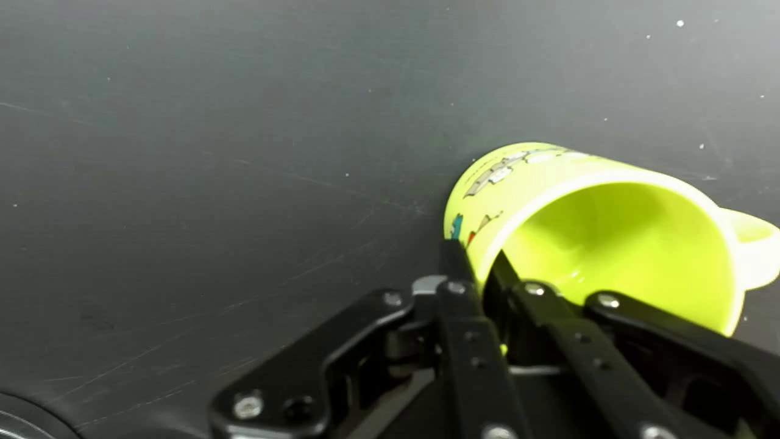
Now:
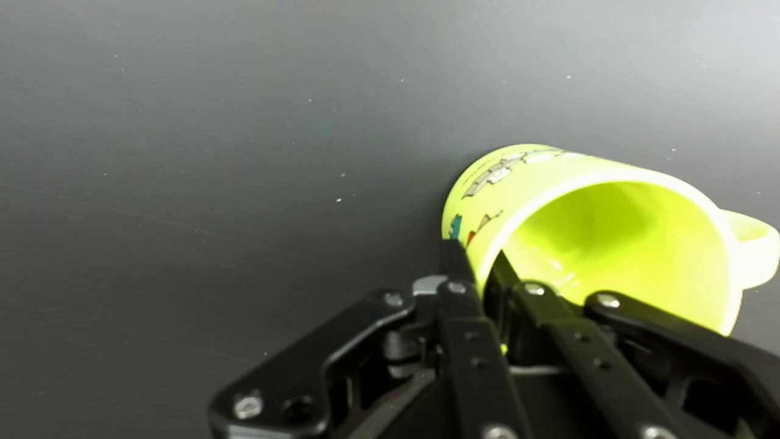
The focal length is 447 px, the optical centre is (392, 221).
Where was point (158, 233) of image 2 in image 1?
[227, 39]
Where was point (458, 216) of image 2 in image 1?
moved
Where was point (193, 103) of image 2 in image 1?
out of view
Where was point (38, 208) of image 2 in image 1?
[105, 18]
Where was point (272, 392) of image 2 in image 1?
on the gripper
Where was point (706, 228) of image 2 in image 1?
moved
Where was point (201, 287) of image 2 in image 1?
[275, 100]
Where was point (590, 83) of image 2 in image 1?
out of view
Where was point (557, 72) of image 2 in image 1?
out of view
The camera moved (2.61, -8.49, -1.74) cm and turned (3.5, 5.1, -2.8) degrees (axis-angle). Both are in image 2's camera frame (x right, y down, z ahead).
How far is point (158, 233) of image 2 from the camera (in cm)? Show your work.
In image 1: (227, 39)
Lens distortion: small
Without the rotation = (227, 39) rotated by (-3.5, -5.1, 2.8) degrees = (193, 55)
Disparity in y = 55 - 233 = -178 px
Pixels from centre = 55 - 221 = -166 px
Depth = (focal length · move down - pixels from centre · move ahead) / disparity = (447 · (-8.49) - (-166) · (-1.74)) / (-178) = (-3795.03 - 288.84) / (-178) = -4083.87 / (-178) = 22.9 cm
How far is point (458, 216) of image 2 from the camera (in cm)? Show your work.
In image 1: it moved, so can't triangulate
Depth by eye ≈ 18.5 cm
